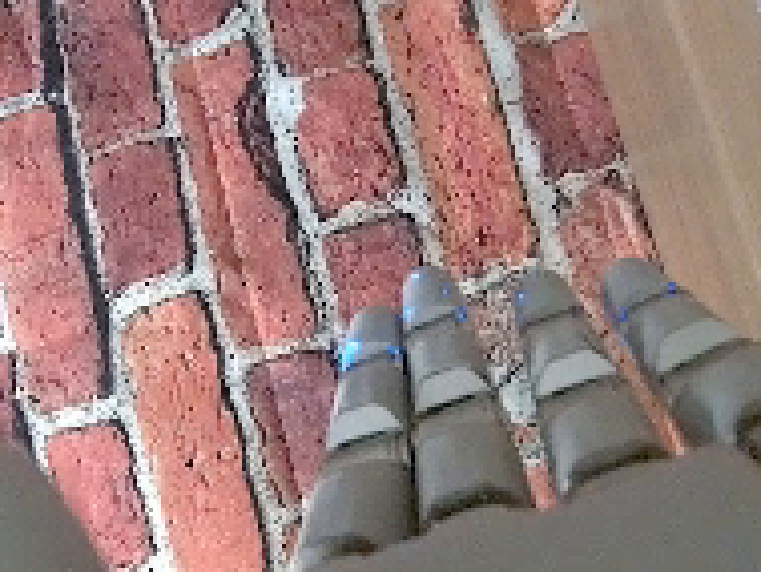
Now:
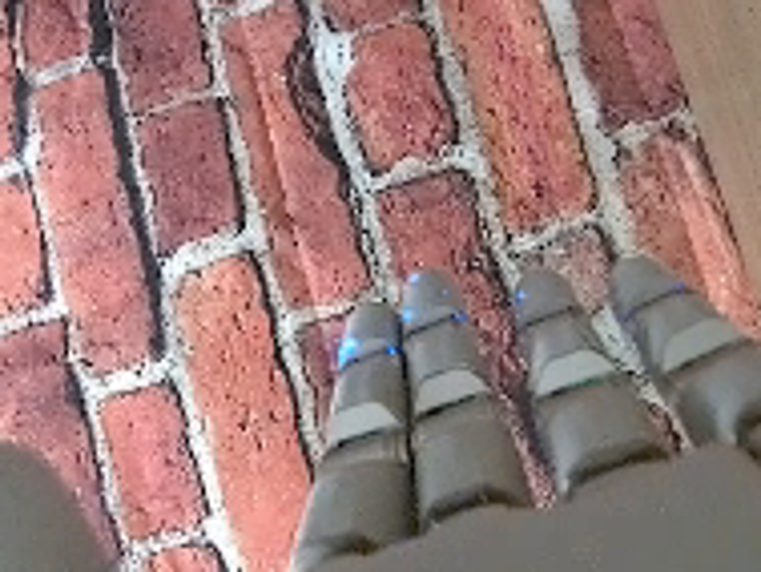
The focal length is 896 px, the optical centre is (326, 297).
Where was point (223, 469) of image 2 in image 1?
[170, 506]
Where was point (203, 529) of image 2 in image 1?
[149, 566]
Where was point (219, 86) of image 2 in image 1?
[171, 126]
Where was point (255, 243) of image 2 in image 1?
[203, 283]
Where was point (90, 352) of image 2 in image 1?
[37, 388]
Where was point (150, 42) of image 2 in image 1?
[102, 79]
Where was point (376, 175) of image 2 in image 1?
[324, 218]
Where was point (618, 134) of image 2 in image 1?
[558, 183]
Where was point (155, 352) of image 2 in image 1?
[102, 390]
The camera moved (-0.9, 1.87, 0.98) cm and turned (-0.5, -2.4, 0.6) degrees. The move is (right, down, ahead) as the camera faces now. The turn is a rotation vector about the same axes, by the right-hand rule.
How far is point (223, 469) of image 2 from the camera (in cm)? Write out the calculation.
In image 1: (170, 506)
Lens distortion: small, but non-square pixels can throw off triangulation
Estimated depth ~ 54.2 cm
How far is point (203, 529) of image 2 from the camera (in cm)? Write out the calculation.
In image 1: (149, 566)
Lens distortion: small, but non-square pixels can throw off triangulation
Estimated depth ~ 54.7 cm
